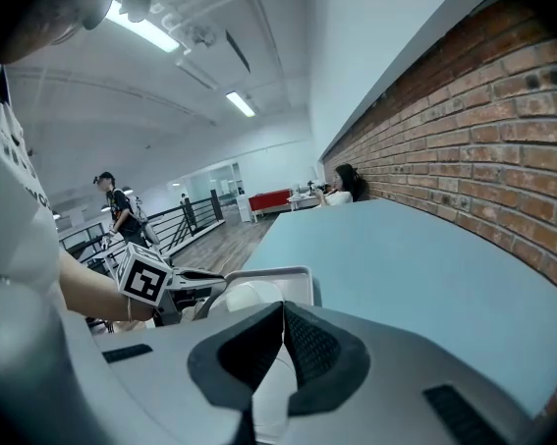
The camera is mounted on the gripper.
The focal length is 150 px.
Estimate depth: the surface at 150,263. The surface at 150,263 sits about 6.9 inches away.
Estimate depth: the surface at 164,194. The surface at 164,194 sits about 186.4 inches away.
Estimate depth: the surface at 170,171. The surface at 170,171 sits about 186.3 inches away.
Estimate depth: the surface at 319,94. The surface at 319,94 sits about 70.2 inches away.
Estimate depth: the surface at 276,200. The surface at 276,200 sits about 161.1 inches away.
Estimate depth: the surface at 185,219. The surface at 185,219 sits about 163.6 inches away.
